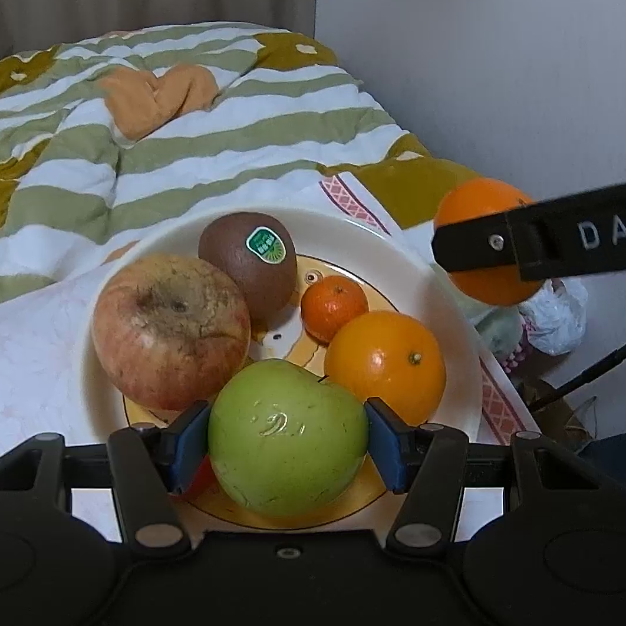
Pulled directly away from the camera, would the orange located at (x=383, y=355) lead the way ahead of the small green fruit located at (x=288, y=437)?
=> Yes
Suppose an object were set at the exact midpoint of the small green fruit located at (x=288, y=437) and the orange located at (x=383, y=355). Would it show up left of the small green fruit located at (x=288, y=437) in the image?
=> No
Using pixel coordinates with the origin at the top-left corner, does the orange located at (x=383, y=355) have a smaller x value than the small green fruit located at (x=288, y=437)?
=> No
